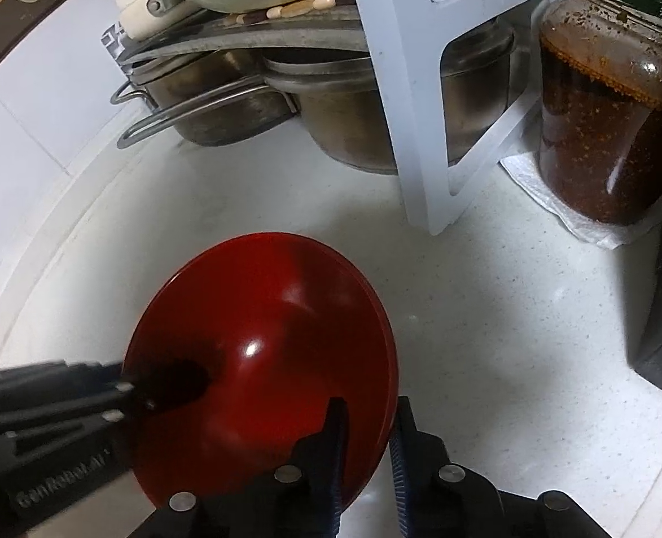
- pixel of the white speckled stone counter: 503,376
- Euclidean distance the round red glossy plate seen at 261,366 to pixel 619,230: 21.3 centimetres
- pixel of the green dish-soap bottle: green dish-soap bottle not found
- depth reading for pixel 452,121: 18.0 centimetres
